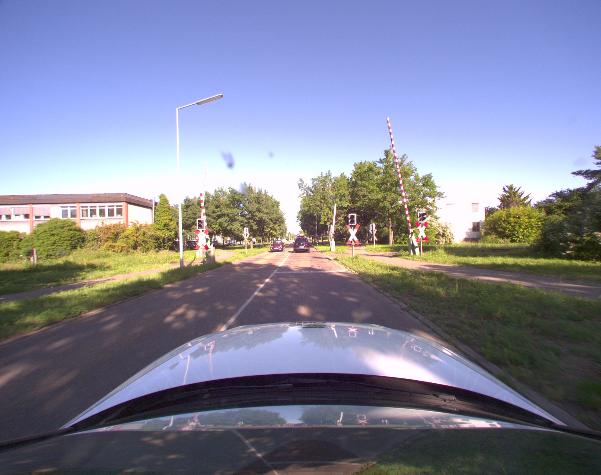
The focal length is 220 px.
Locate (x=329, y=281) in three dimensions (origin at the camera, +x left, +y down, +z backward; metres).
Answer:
(-0.86, 1.54, -7.77)

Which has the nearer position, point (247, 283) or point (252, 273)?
point (247, 283)

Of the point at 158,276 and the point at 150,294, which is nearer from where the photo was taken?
the point at 150,294

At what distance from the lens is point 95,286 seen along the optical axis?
7.53 metres

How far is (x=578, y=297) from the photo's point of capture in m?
4.34

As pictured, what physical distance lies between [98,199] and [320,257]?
3353 centimetres

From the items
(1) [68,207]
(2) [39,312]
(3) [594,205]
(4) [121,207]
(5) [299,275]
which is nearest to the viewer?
(2) [39,312]

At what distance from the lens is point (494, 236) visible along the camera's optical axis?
34889 millimetres

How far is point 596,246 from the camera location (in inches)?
346

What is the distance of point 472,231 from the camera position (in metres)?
39.6

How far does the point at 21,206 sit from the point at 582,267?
53.6 metres

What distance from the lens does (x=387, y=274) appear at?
301 inches

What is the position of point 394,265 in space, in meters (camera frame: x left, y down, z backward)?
(-4.14, 1.32, -10.36)

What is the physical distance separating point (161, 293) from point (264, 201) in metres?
28.8

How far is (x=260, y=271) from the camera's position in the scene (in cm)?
1103

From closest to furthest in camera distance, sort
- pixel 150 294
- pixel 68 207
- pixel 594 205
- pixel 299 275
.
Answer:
pixel 150 294 → pixel 299 275 → pixel 594 205 → pixel 68 207

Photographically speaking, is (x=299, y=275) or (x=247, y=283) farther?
(x=299, y=275)

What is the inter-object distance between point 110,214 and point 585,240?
51638mm

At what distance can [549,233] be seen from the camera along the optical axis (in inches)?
433

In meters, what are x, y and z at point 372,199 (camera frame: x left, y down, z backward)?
(-8.05, -4.30, -26.70)

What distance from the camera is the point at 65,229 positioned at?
71.8ft

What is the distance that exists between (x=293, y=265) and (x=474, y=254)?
11.1 m

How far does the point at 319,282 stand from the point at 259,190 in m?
29.9
